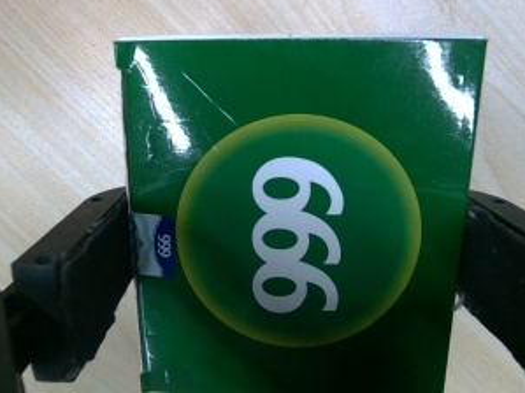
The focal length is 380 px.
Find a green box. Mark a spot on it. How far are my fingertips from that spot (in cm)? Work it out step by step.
Where the fingertips would meet: pixel (285, 204), depth ~ 11.2 cm
Green box: pixel (301, 134), depth ~ 6.9 cm
Ahead = object depth - fingertip depth = 6.9 - 11.2 = -4.3 cm
Right of the fingertips ~ -0.1 cm
Down from the fingertips ~ -1.5 cm
Straight-line distance = sqrt(ahead**2 + right**2 + down**2) = sqrt((-4.3)**2 + (-0.1)**2 + (-1.5)**2) = 4.6 cm
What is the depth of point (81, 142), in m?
0.162
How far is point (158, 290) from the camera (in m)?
0.077
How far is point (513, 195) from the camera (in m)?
0.156
